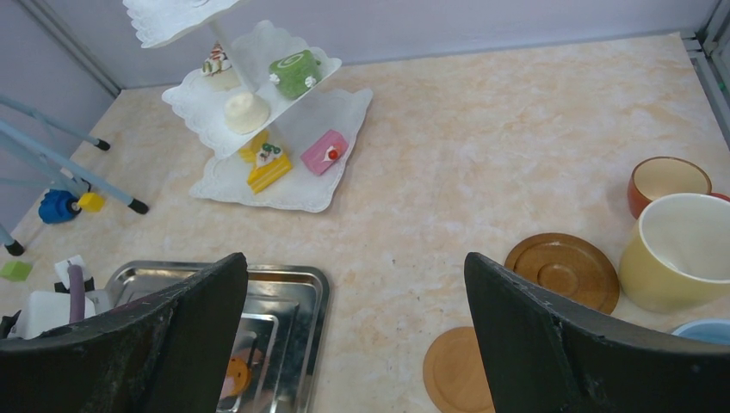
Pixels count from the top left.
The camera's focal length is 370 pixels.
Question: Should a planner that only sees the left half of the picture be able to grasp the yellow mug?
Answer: No

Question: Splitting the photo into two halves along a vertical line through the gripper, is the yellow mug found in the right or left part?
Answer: Right

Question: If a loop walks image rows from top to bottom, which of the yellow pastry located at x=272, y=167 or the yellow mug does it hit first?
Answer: The yellow pastry

